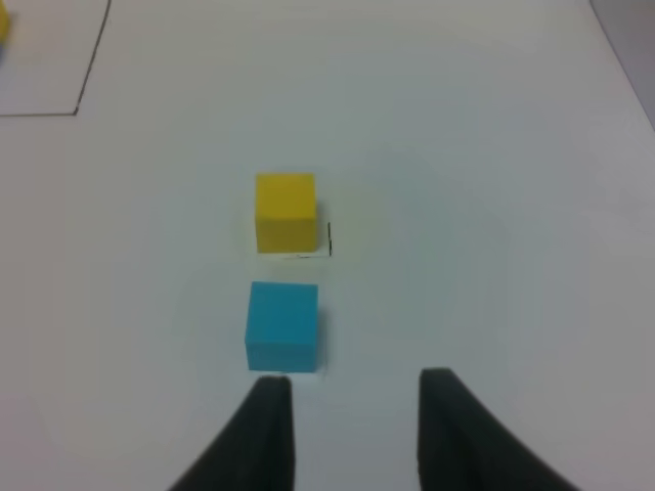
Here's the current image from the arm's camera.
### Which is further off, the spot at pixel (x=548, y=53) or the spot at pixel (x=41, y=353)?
spot at pixel (x=548, y=53)

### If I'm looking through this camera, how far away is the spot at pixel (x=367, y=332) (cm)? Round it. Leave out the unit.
41

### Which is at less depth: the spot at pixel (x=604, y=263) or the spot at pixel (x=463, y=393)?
spot at pixel (x=463, y=393)

